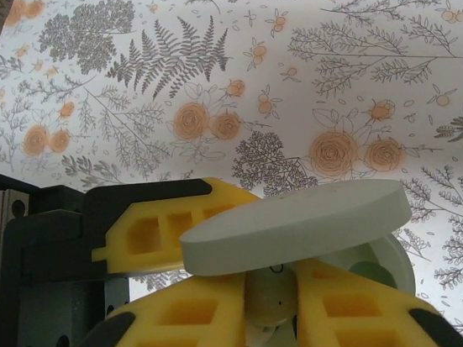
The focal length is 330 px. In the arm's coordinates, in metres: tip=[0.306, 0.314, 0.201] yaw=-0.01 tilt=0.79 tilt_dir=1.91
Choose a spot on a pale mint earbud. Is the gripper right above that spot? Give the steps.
Pale mint earbud: pixel (271, 294)
Spot straight below the gripper: (270, 274)
Error right in the image ≈ 0.003 m
Error up in the image ≈ -0.005 m
Image right, in the arm's axes = (cos(yaw), sin(yaw)) = (cos(-0.01), sin(-0.01)) = (1.000, -0.010)
Image up, in the arm's axes = (-sin(yaw), cos(yaw)) = (0.010, 1.000)
Move = error right × image right + error up × image up = 0.003 × (1.000, -0.010) + (-0.005) × (0.010, 1.000) = (0.003, -0.005) m
Goal = tip + move = (0.306, 0.314) + (0.003, -0.005) = (0.309, 0.309) m
Distance to move = √(0.003² + (-0.005)²) = 0.006 m
Lined up (within 0.02 m)? 0.006 < 0.02, so yes
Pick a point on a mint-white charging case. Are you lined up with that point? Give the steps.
Mint-white charging case: pixel (297, 226)
Spot straight below the gripper: (270, 274)
Error right in the image ≈ 0.014 m
Error up in the image ≈ 0.011 m
Image right, in the arm's axes = (cos(yaw), sin(yaw)) = (cos(-0.01), sin(-0.01)) = (1.000, -0.010)
Image up, in the arm's axes = (-sin(yaw), cos(yaw)) = (0.010, 1.000)
Move = error right × image right + error up × image up = 0.014 × (1.000, -0.010) + 0.011 × (0.010, 1.000) = (0.014, 0.011) m
Goal = tip + move = (0.306, 0.314) + (0.014, 0.011) = (0.320, 0.325) m
Distance to move = √(0.014² + 0.011²) = 0.018 m
Lined up (within 0.02 m)? 0.018 < 0.02, so yes
